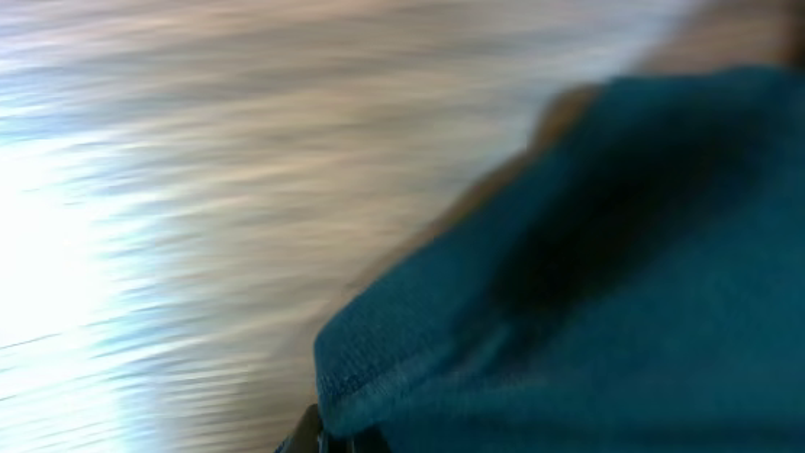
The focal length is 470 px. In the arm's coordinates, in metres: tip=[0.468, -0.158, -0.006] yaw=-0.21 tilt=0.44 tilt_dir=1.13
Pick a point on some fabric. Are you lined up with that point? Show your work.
Fabric: at (564, 357)
Going straight down, the gripper lands at: (335, 423)
Error right in the picture ≈ 0.053 m
Error up in the picture ≈ 0.012 m
Picture right, in the arm's axes = (cos(yaw), sin(yaw)) = (cos(-0.21), sin(-0.21)) = (0.978, -0.208)
Picture up, in the arm's axes = (-sin(yaw), cos(yaw)) = (0.208, 0.978)
Move = error right · picture right + error up · picture up = 0.053 · (0.978, -0.208) + 0.012 · (0.208, 0.978) = (0.054, 0.001) m
New position = tip + move = (0.468, -0.158) + (0.054, 0.001) = (0.522, -0.157) m
Distance to move = √(0.054² + 0.001²) = 0.054 m
Lined up (within 0.02 m)? 0.054 ≥ 0.02, so no
